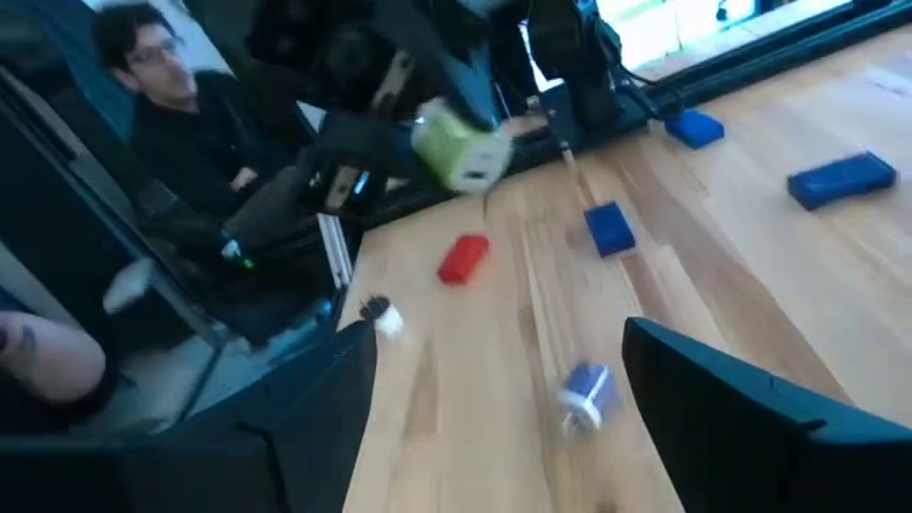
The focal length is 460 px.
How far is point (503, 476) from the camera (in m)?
0.316
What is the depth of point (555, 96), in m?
0.688
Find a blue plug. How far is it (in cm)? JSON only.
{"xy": [609, 228], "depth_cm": 43.7}
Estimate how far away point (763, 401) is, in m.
0.066
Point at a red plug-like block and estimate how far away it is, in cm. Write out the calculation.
Position in the image: (466, 254)
Edge pixels: (446, 282), (479, 235)
Size in the image = √((479 - 446)² + (282 - 235)²) = 57 px
Actual size ≈ 6.4 cm
Depth = focal length × actual size / size in the image = 460 × 6.4 / 57 = 51.6 cm
